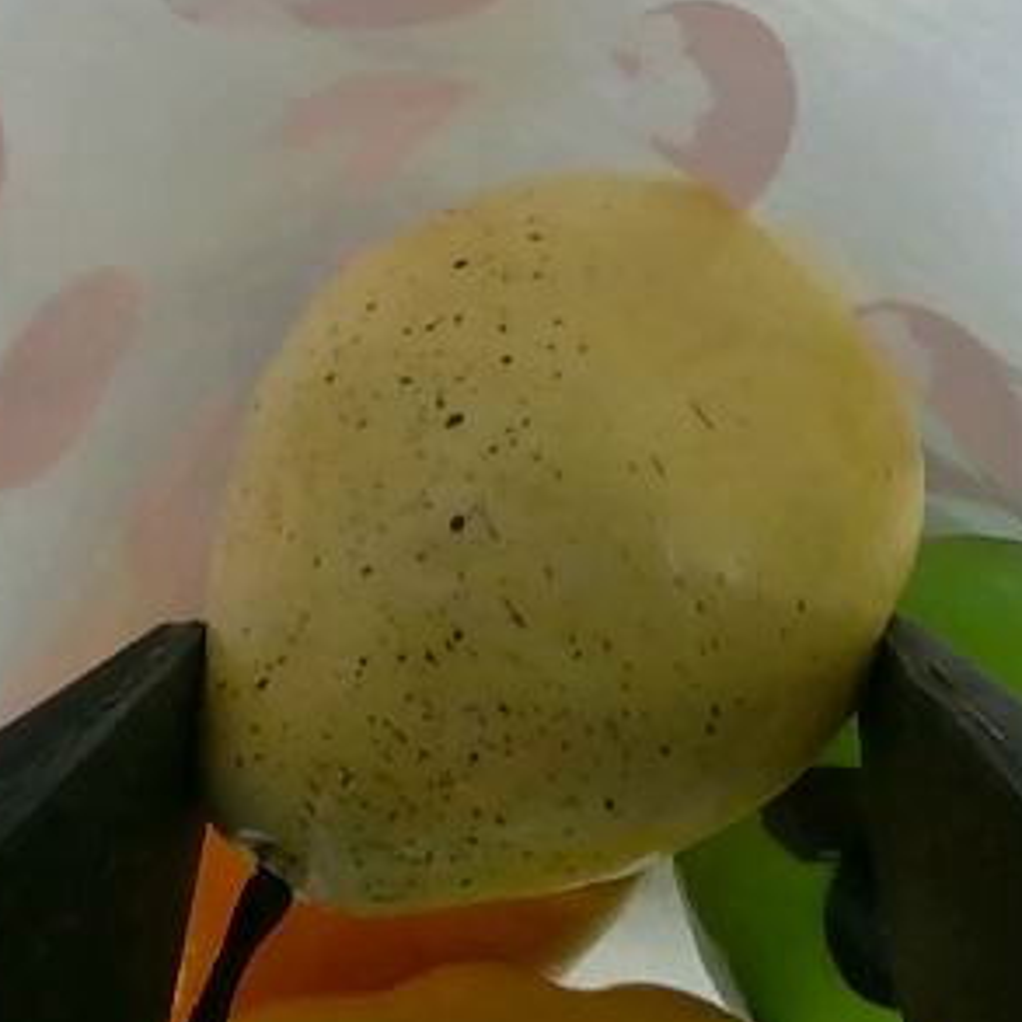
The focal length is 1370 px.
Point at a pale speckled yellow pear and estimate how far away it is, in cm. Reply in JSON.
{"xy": [570, 524], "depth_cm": 11.8}
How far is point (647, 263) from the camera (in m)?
0.130
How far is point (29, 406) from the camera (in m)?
0.225
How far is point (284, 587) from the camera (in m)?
0.126
